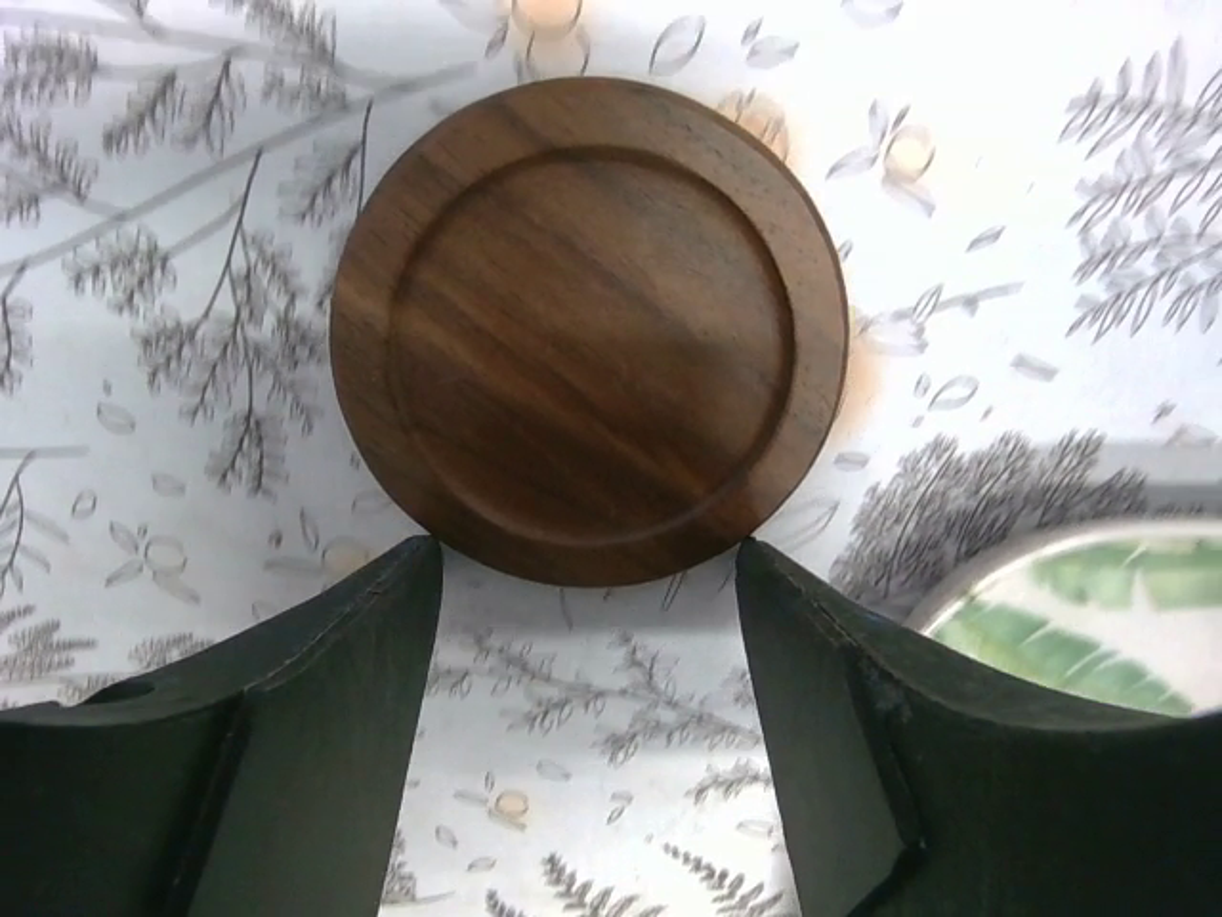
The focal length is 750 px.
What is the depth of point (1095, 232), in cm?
12.9
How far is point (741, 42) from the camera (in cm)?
11.8
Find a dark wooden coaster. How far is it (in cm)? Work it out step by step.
Location: (589, 327)
Opposite edges: (331, 332), (848, 332)
Size in pixels = 848 - 331 = 517 px
True size ≈ 8.9 cm
Depth = focal length · true size / size in pixels = 750 · 8.9 / 517 = 12.9 cm
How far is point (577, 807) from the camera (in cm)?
17.6
